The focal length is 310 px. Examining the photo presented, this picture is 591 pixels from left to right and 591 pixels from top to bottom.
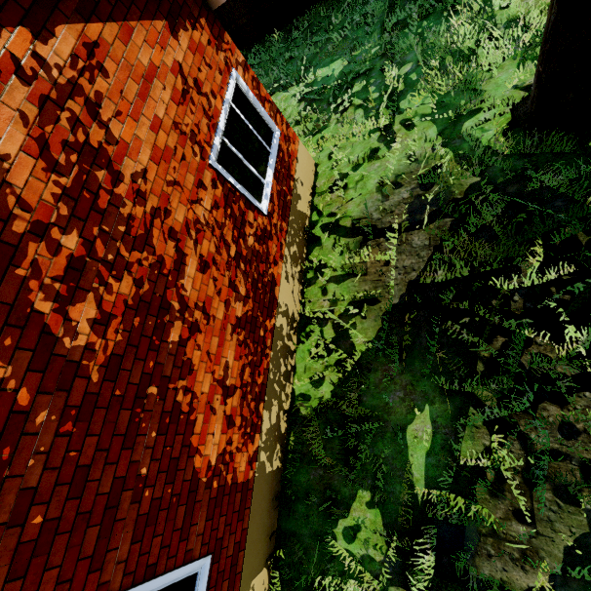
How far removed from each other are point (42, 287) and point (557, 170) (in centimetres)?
681

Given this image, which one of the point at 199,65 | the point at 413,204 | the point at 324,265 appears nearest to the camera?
the point at 199,65

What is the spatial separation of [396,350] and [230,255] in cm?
304

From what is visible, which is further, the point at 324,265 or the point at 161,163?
the point at 324,265

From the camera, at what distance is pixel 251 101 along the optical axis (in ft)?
18.4

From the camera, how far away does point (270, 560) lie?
490 centimetres

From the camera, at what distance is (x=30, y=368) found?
102 inches

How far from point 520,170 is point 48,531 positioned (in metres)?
7.37

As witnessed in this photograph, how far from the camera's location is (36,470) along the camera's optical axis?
2.57m

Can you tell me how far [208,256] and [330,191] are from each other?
3.81m

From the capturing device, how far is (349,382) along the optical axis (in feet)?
17.1

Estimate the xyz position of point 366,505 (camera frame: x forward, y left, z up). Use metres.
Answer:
(4.54, -1.03, -3.05)

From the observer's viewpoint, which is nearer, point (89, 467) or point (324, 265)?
point (89, 467)

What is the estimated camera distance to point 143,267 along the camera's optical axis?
3.53m

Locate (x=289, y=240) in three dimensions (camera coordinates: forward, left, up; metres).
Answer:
(6.25, 0.12, 1.11)

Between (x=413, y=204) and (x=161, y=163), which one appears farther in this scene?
(x=413, y=204)

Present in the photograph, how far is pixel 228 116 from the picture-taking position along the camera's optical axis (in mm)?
5054

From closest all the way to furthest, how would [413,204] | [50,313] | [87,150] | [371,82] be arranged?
[50,313]
[87,150]
[413,204]
[371,82]

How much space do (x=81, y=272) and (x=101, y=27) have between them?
2685 mm

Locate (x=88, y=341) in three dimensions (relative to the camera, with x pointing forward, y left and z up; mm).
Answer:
(2982, 1956, -437)

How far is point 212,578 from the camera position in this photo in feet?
12.9

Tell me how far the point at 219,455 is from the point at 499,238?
5.23 meters

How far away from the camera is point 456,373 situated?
4478 millimetres
